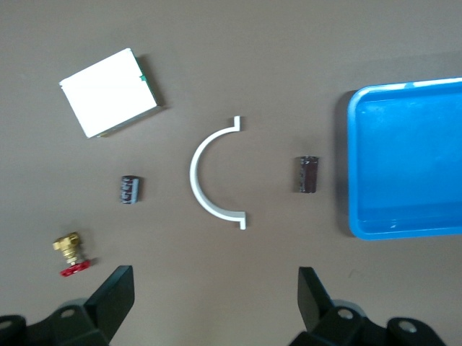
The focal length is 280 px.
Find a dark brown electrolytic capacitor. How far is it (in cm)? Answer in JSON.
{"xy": [308, 162], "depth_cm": 47.6}
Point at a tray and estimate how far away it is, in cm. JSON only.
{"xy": [405, 125], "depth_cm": 47.9}
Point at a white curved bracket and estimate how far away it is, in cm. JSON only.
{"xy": [238, 216], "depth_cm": 50.2}
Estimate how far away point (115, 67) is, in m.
0.442
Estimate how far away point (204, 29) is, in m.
0.463
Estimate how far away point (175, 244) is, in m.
0.539
